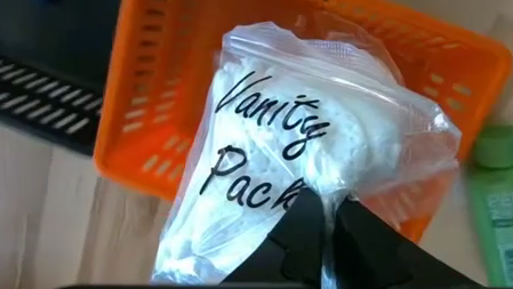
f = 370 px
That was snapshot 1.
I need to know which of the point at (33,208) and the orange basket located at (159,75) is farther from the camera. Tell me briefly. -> My answer is the point at (33,208).
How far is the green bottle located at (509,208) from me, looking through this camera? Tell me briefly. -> About 18.4 cm from the camera.
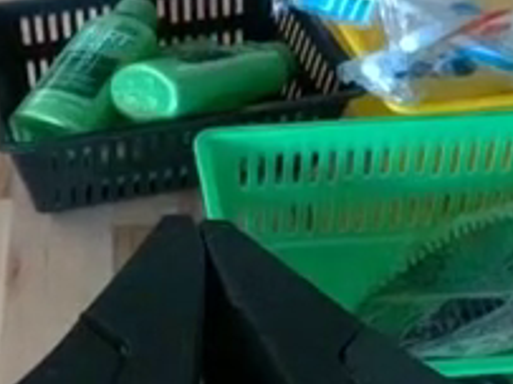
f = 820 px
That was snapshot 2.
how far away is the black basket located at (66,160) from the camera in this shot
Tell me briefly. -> The camera is 32.8 cm from the black basket located at (66,160).
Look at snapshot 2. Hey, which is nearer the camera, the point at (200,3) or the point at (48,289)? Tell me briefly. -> The point at (48,289), by the look of it.
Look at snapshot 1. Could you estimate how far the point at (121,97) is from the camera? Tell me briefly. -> 16.8 cm.
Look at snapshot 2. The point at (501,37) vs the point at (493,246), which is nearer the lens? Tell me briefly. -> The nearer one is the point at (493,246).
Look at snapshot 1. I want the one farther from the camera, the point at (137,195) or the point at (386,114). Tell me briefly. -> The farther one is the point at (137,195).
